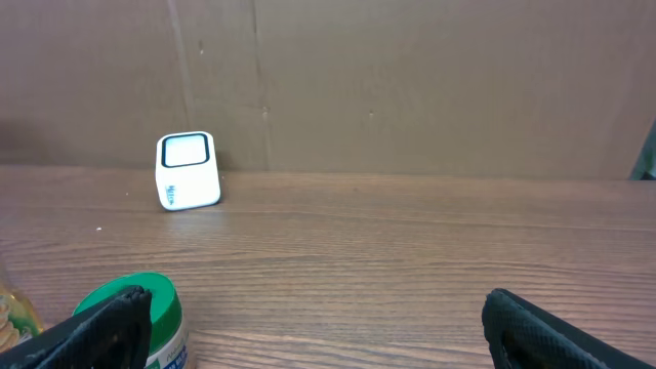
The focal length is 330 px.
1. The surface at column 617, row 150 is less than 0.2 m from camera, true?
no
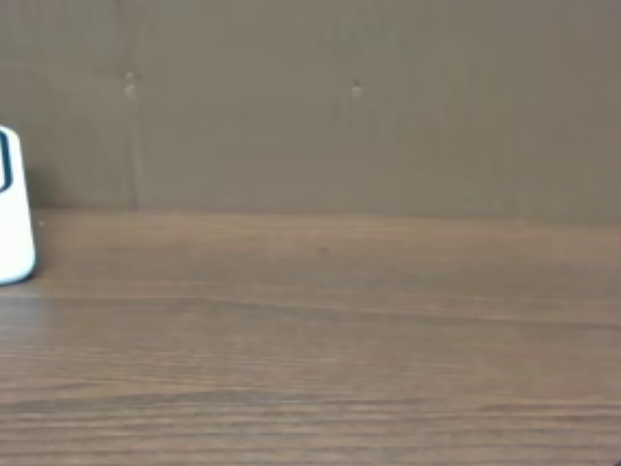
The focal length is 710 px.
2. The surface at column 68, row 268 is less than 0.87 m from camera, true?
yes
